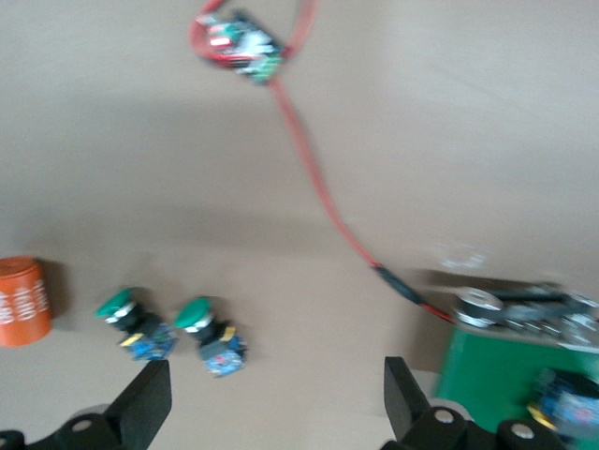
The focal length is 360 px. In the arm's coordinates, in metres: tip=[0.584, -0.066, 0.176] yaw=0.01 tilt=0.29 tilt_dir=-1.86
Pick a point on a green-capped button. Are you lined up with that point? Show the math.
Green-capped button: at (198, 307)
Going straight down, the gripper lands at: (308, 224)
Error right in the picture ≈ -0.109 m
Error up in the picture ≈ -0.082 m
Picture right, in the arm's axes = (cos(yaw), sin(yaw)) = (cos(0.01), sin(0.01)) = (1.000, 0.010)
Picture up, in the arm's axes = (-sin(yaw), cos(yaw)) = (-0.010, 1.000)
Move = error right × picture right + error up × picture up = -0.109 × (1.000, 0.010) + (-0.082) × (-0.010, 1.000) = (-0.108, -0.083) m
Target = tip + move = (0.584, -0.066) + (-0.108, -0.083) = (0.476, -0.149) m
Distance to move = √((-0.108)² + (-0.083)²) = 0.136 m
Lined up (within 0.02 m)? 0.136 ≥ 0.02, so no
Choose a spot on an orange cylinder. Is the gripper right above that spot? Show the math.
Orange cylinder: at (25, 321)
Going straight down, the gripper lands at: (308, 224)
Error right in the picture ≈ -0.277 m
Error up in the picture ≈ -0.089 m
Picture right, in the arm's axes = (cos(yaw), sin(yaw)) = (cos(0.01), sin(0.01)) = (1.000, 0.010)
Picture up, in the arm's axes = (-sin(yaw), cos(yaw)) = (-0.010, 1.000)
Move = error right × picture right + error up × picture up = -0.277 × (1.000, 0.010) + (-0.089) × (-0.010, 1.000) = (-0.276, -0.092) m
Target = tip + move = (0.584, -0.066) + (-0.276, -0.092) = (0.308, -0.158) m
Distance to move = √((-0.276)² + (-0.092)²) = 0.291 m
Lined up (within 0.02 m)? 0.291 ≥ 0.02, so no
